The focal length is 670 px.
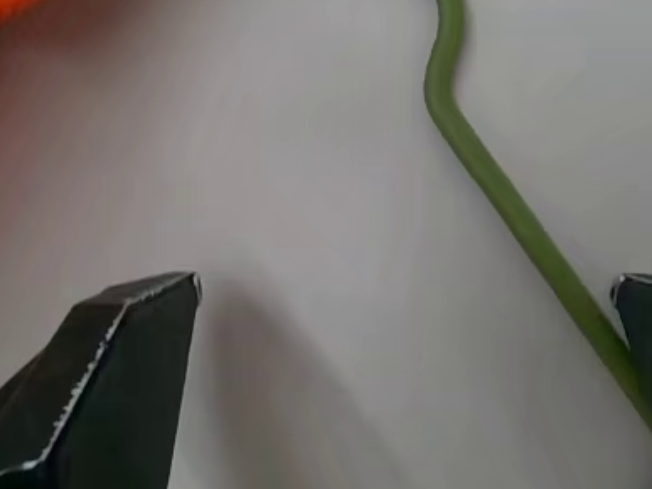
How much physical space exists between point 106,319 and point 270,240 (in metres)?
0.046

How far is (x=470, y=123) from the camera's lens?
11.3cm

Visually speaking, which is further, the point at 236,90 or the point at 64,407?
the point at 236,90

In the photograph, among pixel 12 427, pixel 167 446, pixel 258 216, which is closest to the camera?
pixel 12 427

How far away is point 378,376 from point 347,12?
0.064 metres

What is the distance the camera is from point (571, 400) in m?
0.106

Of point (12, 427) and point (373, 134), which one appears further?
point (373, 134)

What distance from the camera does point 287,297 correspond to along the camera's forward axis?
0.381 ft

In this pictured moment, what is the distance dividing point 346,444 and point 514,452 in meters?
0.028

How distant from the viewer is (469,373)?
0.360 feet

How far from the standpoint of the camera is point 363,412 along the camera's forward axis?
11.2 centimetres

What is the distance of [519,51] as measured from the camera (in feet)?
0.375

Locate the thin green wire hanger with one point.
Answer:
(443,91)

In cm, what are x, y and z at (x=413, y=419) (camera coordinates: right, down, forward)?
(1.5, 2.9, 11.0)

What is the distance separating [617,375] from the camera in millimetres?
101

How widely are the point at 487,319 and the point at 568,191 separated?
0.025 m

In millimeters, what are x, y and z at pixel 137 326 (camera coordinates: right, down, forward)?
(-21, 9, 77)

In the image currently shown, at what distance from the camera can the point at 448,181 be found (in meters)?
0.113
